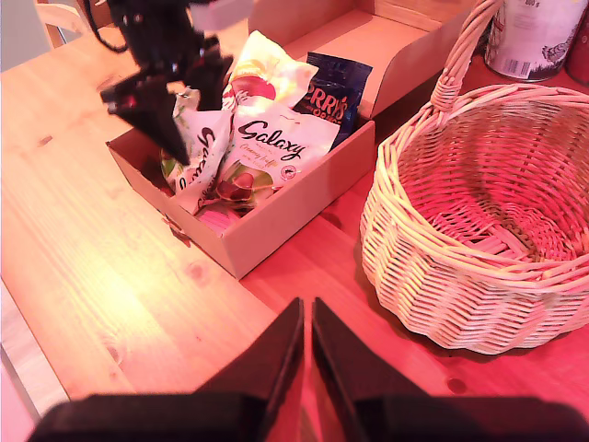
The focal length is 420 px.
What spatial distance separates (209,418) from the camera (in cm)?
5.4

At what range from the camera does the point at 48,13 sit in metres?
1.159

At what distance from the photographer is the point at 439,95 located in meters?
0.323

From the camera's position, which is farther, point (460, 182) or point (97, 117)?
point (97, 117)

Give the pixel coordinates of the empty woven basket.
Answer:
[479, 230]

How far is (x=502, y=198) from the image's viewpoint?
0.413m

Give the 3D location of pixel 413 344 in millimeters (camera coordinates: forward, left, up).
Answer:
(335, -91, -97)

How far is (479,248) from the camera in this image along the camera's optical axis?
15.02 inches

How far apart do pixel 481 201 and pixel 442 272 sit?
0.625 feet

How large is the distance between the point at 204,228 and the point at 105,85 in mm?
401

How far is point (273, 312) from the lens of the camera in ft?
1.198

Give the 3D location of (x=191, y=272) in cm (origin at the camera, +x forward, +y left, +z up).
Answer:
(40.0, 10.4, -4.7)

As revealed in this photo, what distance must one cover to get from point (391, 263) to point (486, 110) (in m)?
0.167

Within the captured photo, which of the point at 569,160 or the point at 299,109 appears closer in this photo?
the point at 569,160

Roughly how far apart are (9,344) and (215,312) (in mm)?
183

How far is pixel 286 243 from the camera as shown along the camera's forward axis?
0.412m

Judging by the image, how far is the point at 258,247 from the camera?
38.0 centimetres
